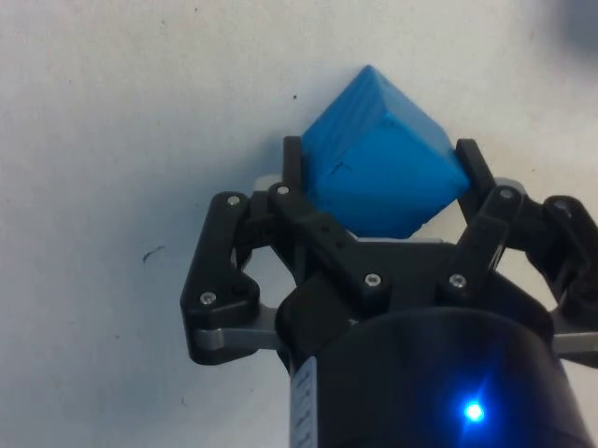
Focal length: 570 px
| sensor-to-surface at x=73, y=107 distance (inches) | 10 |
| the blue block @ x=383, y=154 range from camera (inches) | 8 |
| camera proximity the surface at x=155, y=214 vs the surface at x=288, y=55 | surface at x=288, y=55 |
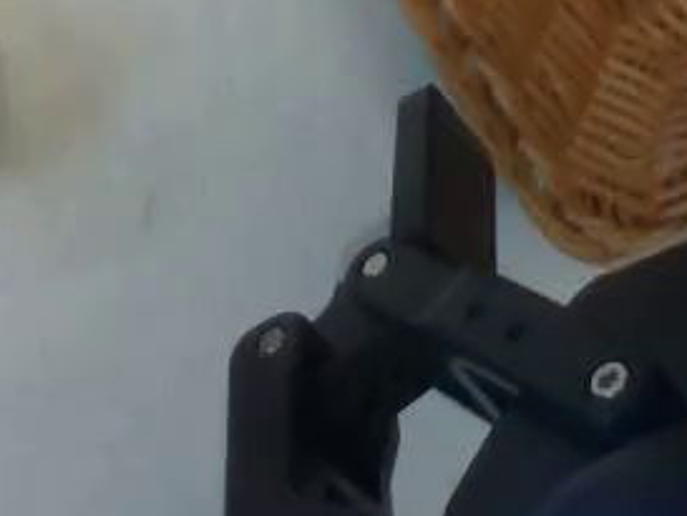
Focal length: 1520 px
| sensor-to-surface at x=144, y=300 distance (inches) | 17 |
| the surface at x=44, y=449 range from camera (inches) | 19 |
